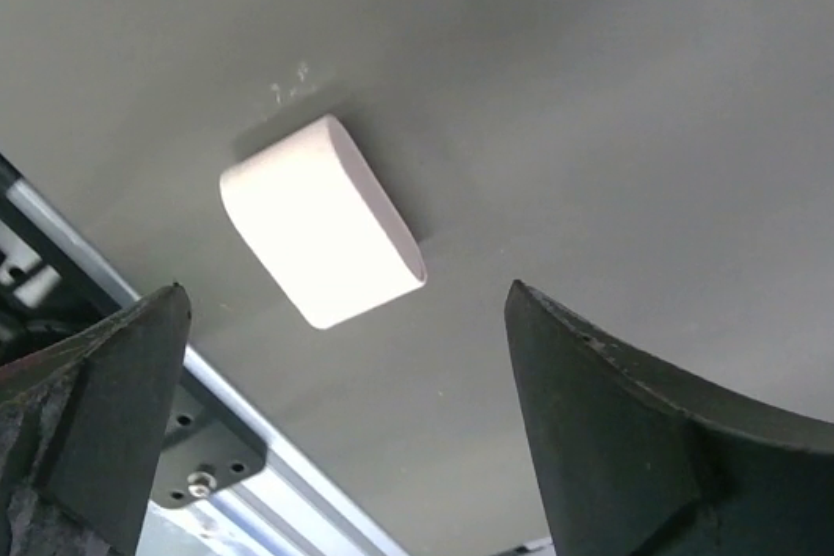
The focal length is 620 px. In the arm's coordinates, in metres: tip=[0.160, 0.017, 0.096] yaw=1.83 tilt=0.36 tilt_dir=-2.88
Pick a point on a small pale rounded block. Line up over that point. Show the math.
Small pale rounded block: pixel (322, 220)
Going straight down, the gripper lands at: (348, 191)
Offset right in the image ≈ -0.009 m
Offset up in the image ≈ -0.010 m
Image right, in the arm's axes = (cos(yaw), sin(yaw)) = (cos(1.83), sin(1.83)) = (-0.256, 0.967)
Image up, in the arm's axes = (-sin(yaw), cos(yaw)) = (-0.967, -0.256)
Move = offset right × image right + offset up × image up = -0.009 × (-0.256, 0.967) + (-0.010) × (-0.967, -0.256) = (0.012, -0.006) m
Target = tip + move = (0.160, 0.017) + (0.012, -0.006) = (0.172, 0.011) m
Length of the move = √(0.012² + (-0.006)²) = 0.013 m
Lined up to begin with (within 0.02 m)? 0.013 < 0.02, so yes
